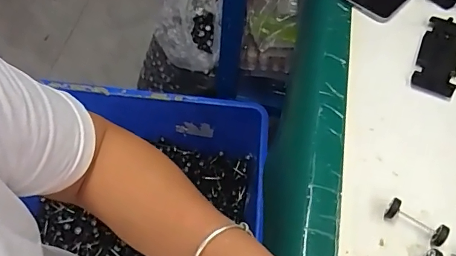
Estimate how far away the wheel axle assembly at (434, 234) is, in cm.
39.6
